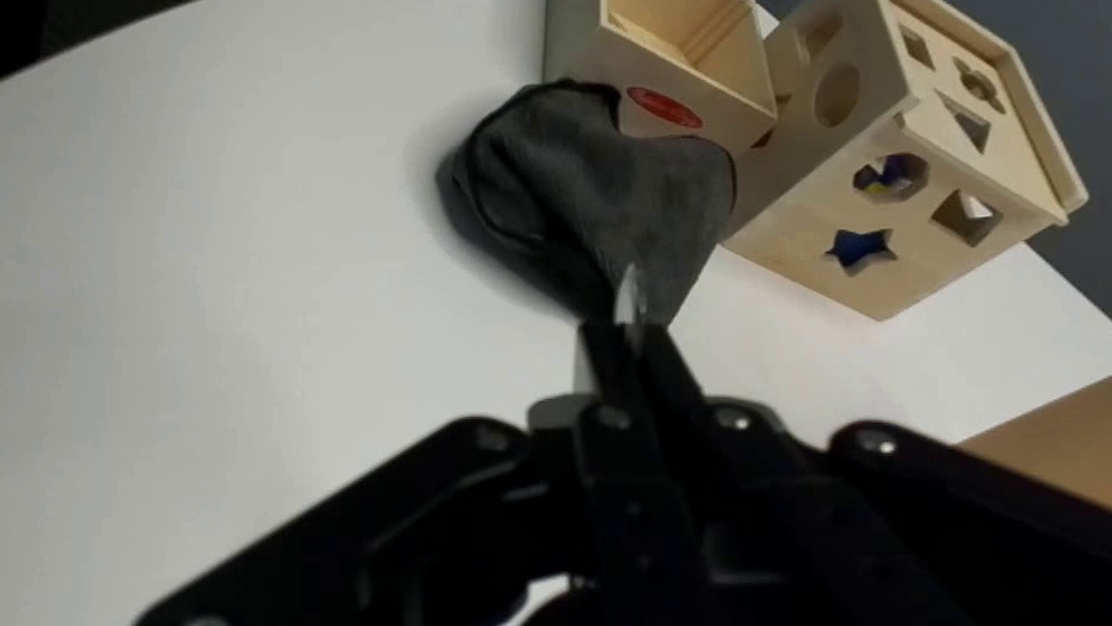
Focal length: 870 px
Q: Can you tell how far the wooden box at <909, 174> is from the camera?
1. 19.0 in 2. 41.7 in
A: 1. 19.0 in
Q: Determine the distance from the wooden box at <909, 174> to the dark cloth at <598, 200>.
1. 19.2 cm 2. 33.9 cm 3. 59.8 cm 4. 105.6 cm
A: 1. 19.2 cm
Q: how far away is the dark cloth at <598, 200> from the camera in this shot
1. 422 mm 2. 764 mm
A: 1. 422 mm
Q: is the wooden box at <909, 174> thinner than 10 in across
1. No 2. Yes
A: 2. Yes
